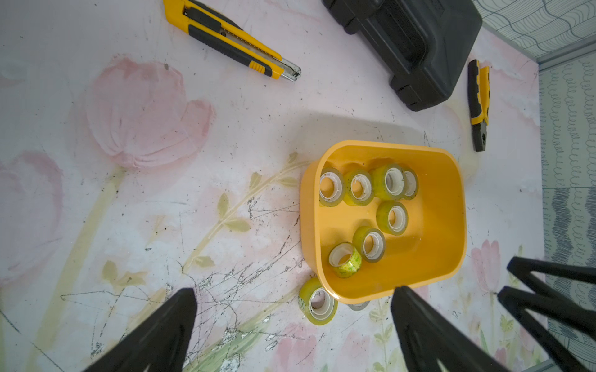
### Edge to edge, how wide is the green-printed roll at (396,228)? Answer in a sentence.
The width of the green-printed roll at (396,228) is 48 mm.

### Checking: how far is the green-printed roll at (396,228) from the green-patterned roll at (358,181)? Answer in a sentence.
Measured point to point, the green-printed roll at (396,228) and the green-patterned roll at (358,181) are 88 mm apart.

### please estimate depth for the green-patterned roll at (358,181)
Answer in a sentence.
The z-distance from the camera to the green-patterned roll at (358,181) is 298 mm.

